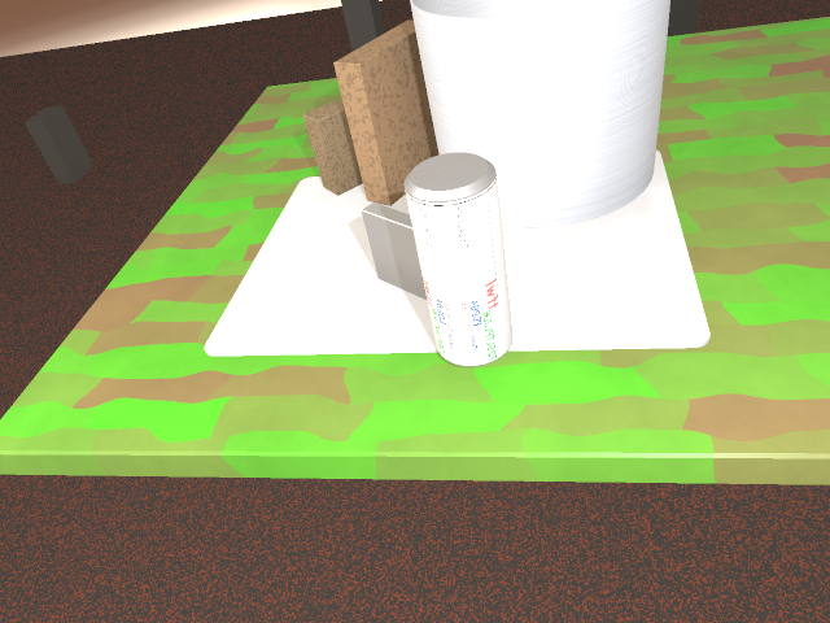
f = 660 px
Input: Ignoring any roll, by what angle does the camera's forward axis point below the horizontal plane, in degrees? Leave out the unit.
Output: 38
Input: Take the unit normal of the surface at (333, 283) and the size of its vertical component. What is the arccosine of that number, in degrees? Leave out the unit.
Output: 0
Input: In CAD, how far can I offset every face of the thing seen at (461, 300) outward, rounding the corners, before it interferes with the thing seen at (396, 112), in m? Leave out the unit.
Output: 0.19
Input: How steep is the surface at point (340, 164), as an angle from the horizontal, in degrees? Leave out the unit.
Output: 90
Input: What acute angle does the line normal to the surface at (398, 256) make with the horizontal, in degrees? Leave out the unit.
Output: 0
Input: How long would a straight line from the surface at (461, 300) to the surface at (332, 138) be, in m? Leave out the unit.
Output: 0.30
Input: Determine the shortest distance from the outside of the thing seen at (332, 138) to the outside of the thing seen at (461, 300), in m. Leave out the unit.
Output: 0.25
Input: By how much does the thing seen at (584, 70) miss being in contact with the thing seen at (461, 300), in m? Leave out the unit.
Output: 0.12
